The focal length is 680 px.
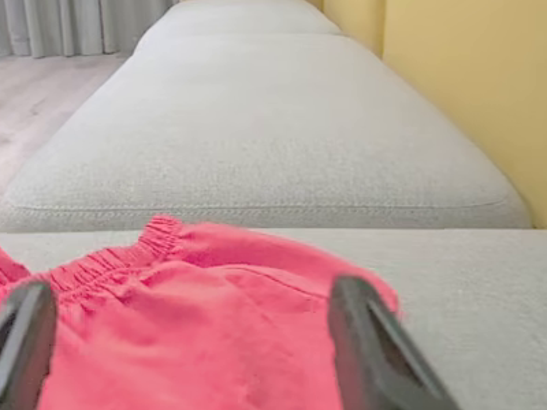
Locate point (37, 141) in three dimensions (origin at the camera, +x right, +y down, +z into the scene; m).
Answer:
(-0.750, -0.204, 2.086)

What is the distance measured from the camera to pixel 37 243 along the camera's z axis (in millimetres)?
467

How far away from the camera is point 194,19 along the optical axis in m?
1.935

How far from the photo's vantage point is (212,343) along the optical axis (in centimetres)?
25.1

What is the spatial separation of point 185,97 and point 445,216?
41.5 cm

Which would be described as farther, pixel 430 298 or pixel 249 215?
pixel 249 215

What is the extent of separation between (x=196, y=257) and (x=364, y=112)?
23.41 inches

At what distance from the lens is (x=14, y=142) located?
2.056 m

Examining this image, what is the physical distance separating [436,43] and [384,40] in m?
0.474

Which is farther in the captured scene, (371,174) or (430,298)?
(371,174)

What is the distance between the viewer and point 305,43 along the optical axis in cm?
141.3

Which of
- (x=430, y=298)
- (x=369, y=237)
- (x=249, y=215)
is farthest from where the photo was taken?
(x=249, y=215)

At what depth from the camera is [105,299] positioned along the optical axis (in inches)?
10.59

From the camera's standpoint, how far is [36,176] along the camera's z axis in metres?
0.703

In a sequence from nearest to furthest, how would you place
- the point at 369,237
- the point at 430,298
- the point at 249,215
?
the point at 430,298
the point at 369,237
the point at 249,215

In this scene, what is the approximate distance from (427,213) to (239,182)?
0.596ft

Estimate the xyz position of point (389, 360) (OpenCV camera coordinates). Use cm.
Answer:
(1.6, 2.1, 9.4)

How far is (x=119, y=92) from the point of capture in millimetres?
1026

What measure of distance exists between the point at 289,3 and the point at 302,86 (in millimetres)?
1459

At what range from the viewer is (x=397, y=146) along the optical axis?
29.90 inches

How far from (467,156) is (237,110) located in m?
0.279

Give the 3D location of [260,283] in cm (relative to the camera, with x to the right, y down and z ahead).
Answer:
(-0.6, 3.4, 29.0)
